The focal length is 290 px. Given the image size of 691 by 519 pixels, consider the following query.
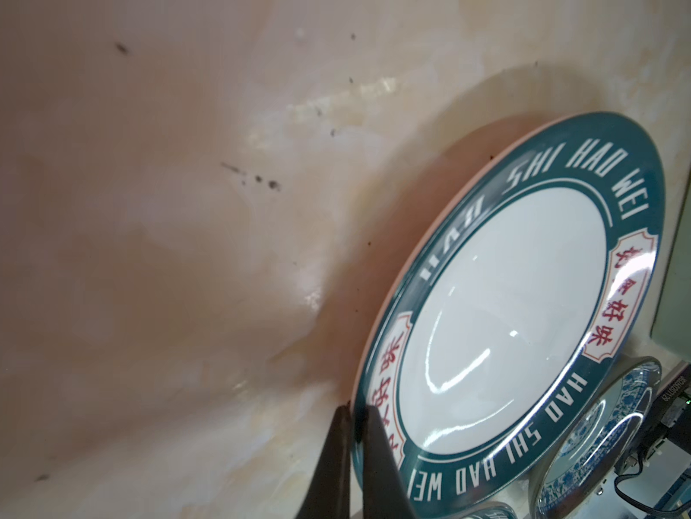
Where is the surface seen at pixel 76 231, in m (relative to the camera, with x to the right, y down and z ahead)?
(-0.056, -0.006, 0.063)

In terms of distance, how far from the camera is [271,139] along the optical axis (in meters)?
0.072

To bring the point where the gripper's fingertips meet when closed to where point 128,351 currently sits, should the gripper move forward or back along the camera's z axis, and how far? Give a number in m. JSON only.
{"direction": "back", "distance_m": 0.020}

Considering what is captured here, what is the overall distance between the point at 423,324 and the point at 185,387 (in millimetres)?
78

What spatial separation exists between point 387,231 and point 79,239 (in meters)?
0.077

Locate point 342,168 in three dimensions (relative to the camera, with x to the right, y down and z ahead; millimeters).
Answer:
(-1, -24, 81)

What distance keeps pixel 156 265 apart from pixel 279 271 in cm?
3.0

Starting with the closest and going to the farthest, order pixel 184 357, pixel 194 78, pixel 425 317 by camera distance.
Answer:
1. pixel 194 78
2. pixel 184 357
3. pixel 425 317

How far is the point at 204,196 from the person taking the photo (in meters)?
0.070

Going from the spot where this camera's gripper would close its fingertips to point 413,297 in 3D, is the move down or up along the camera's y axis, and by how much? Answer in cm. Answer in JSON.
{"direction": "up", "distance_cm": 3.8}

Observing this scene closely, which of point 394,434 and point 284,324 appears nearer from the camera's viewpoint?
point 284,324

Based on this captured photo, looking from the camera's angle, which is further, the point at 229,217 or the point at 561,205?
the point at 561,205

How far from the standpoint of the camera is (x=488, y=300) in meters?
0.117

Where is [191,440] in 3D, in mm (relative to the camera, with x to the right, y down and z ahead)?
(-47, 52, 92)

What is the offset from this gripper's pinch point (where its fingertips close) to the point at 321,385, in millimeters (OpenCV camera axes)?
(-12, -6, 10)

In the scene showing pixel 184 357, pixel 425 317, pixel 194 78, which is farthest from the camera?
pixel 425 317

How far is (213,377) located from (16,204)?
57 millimetres

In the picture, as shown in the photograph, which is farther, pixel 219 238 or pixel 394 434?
pixel 394 434

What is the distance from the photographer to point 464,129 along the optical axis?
0.301 feet

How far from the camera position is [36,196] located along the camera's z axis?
0.059 metres

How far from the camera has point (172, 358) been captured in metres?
0.081

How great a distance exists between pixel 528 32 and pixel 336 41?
0.067 m

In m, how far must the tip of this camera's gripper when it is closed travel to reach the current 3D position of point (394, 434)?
0.032

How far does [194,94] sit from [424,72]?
0.060 meters

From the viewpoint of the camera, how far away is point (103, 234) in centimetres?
6.5

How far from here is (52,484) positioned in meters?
0.080

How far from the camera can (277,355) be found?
3.71 inches
